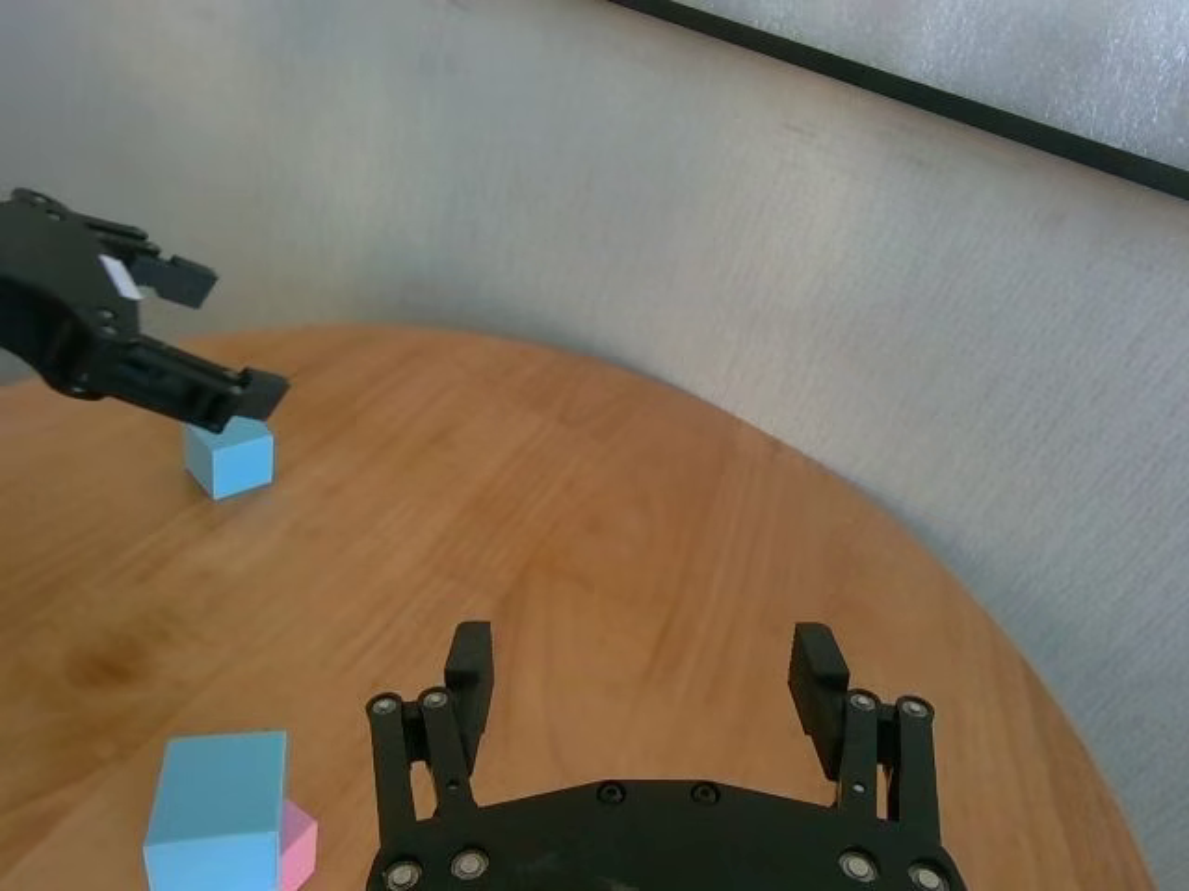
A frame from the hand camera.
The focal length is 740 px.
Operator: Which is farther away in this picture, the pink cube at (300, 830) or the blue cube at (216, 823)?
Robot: pink cube
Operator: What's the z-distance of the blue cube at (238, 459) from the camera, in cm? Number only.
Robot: 35.1
